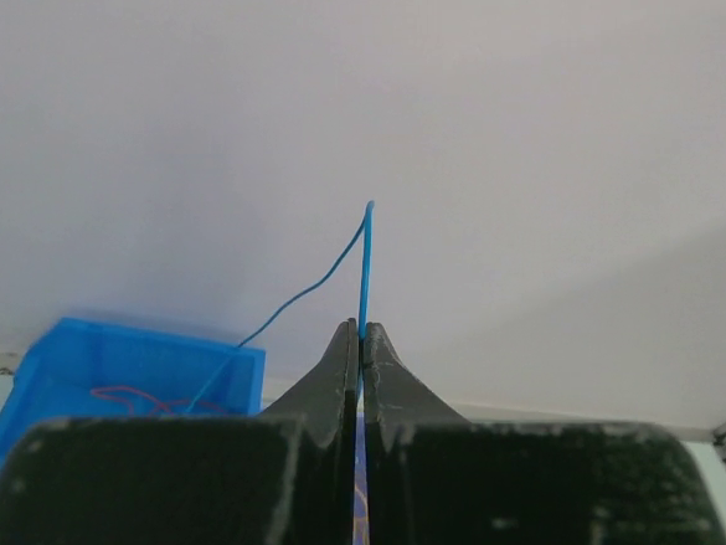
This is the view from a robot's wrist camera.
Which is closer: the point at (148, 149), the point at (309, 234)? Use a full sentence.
When the point at (148, 149) and the point at (309, 234) are compared by distance to the camera, the closer is the point at (148, 149).
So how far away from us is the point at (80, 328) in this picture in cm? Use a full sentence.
The point at (80, 328) sits 47.4 cm from the camera.
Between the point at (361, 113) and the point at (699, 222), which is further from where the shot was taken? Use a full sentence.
Between the point at (699, 222) and the point at (361, 113), the one lying at greater depth is the point at (699, 222).
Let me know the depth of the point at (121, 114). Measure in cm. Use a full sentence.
From the lens, the point at (121, 114) is about 36.3 cm away.
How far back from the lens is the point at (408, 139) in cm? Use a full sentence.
Relative to the camera, the point at (408, 139) sits at a depth of 40.0 cm.
